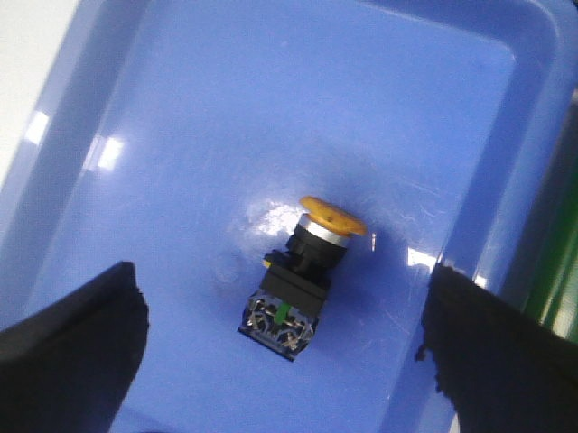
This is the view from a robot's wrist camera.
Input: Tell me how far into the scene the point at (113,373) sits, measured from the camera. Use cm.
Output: 9.2 centimetres
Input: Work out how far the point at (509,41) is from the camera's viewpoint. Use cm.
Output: 23.9 centimetres
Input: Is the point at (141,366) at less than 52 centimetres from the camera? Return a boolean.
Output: true
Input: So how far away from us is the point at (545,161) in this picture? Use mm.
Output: 202 millimetres
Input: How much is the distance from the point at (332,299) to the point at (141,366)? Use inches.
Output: 4.6 inches
